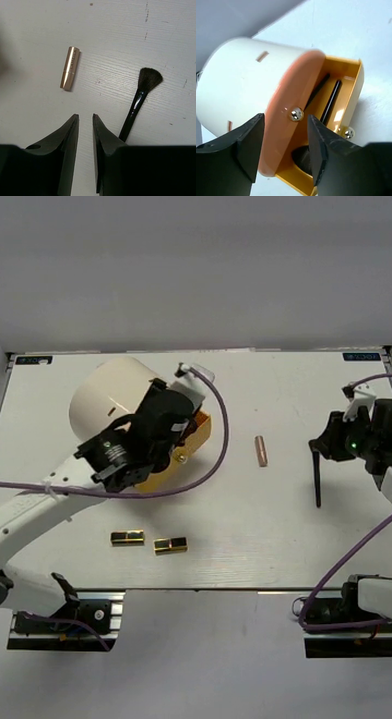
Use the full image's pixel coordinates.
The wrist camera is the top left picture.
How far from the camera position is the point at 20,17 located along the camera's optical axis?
1.170 feet

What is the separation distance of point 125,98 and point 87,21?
16.9cm

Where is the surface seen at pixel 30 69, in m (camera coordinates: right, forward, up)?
(-0.144, 0.336, 0.060)

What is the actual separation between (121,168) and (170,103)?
0.257 m

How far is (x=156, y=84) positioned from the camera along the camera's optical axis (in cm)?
26.5

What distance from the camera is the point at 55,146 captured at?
7.5 centimetres

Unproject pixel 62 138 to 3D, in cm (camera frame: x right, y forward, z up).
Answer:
(-2.0, 8.9, -2.3)

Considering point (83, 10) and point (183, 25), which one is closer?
point (183, 25)

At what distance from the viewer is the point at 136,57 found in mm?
283

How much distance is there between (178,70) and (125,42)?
4.03 inches

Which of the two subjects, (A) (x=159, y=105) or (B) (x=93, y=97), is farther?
(B) (x=93, y=97)

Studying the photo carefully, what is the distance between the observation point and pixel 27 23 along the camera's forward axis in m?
0.350

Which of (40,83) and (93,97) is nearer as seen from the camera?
(93,97)

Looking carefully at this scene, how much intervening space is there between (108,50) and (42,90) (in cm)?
15.4

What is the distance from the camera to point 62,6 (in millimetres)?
331

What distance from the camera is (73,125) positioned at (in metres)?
0.114

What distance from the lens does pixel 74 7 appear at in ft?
1.063

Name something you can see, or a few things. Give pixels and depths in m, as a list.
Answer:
- black fan brush (141, 96): 0.269 m
- rose-gold metal lipstick (70, 68): 0.295 m
